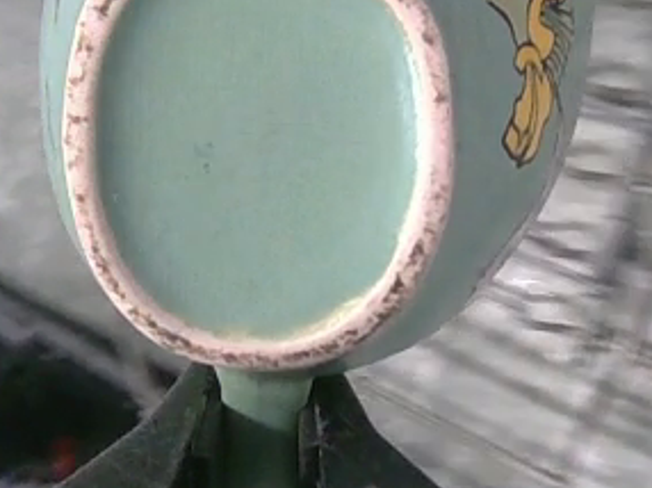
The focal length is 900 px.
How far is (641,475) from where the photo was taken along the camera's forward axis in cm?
33.1

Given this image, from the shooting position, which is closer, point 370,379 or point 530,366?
point 530,366

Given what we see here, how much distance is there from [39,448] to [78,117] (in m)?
0.48

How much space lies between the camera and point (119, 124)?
96 millimetres

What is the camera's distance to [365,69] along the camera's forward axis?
3.62 inches

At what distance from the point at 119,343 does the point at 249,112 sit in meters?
0.44

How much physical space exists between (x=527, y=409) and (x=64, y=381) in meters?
0.30

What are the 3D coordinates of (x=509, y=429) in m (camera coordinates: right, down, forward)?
(0.074, 0.075, 0.362)

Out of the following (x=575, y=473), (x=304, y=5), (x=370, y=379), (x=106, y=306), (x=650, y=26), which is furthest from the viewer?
(x=106, y=306)

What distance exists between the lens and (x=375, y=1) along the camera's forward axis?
9.0 cm

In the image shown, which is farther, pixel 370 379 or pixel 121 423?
pixel 121 423

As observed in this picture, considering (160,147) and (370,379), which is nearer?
(160,147)

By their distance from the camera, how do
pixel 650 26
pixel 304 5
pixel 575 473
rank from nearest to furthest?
pixel 304 5 < pixel 650 26 < pixel 575 473

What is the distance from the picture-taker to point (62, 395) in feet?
1.76

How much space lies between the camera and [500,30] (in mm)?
99

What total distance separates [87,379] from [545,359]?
298 millimetres

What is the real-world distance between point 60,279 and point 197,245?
1.523 ft

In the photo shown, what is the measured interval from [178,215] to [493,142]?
3.5 centimetres

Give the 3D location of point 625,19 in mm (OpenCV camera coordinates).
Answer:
(100, -75, 302)

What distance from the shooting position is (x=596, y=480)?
34.2cm

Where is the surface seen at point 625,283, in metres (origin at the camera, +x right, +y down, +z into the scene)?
(0.106, 0.014, 0.319)

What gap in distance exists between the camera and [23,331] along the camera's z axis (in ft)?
1.88

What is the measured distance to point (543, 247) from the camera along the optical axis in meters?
0.34
